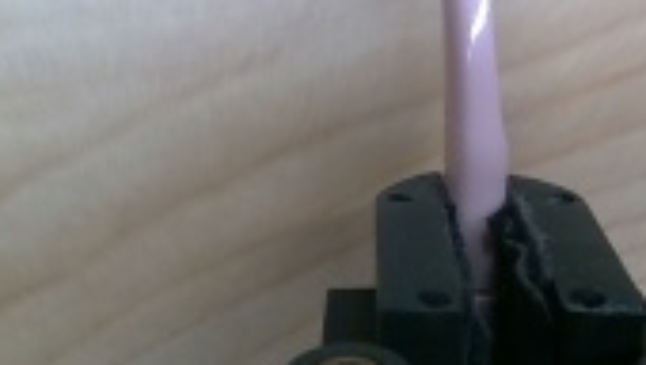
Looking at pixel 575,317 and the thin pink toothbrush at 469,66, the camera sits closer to pixel 575,317.
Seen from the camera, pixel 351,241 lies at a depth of 4.8 inches.
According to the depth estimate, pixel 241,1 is 4.7 inches from the camera.
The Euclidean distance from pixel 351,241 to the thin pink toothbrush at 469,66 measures 1.3 inches.
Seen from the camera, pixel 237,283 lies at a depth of 4.8 inches.
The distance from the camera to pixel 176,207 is 4.8 inches.
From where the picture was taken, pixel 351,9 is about 4.7 inches away.
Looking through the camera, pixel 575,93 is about 4.8 inches away.
